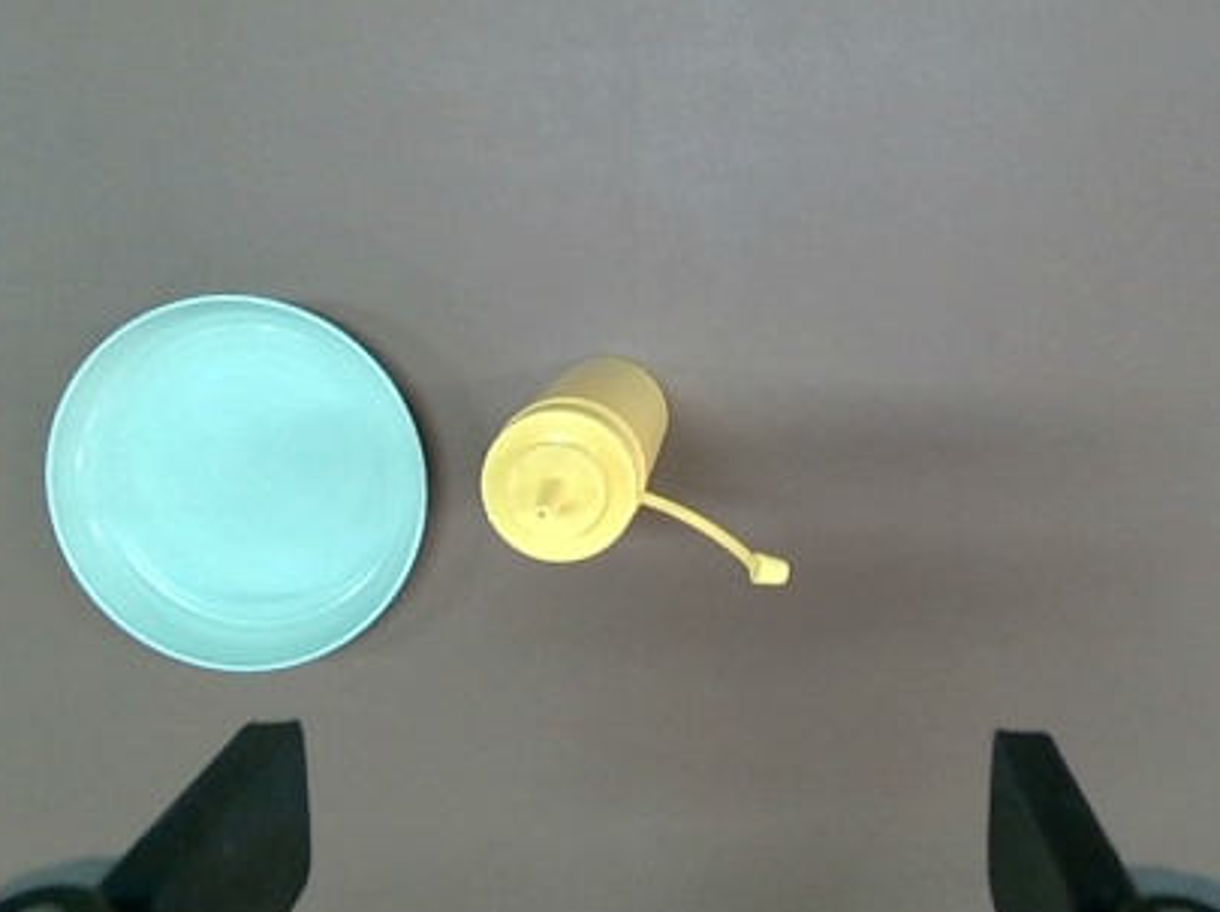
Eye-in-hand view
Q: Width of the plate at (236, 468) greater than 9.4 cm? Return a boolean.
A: true
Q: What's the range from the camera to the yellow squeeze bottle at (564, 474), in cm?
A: 44.7 cm
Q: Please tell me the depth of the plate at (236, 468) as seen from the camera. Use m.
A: 0.616 m
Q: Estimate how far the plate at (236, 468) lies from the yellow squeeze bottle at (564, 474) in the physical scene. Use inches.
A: 10.3 in
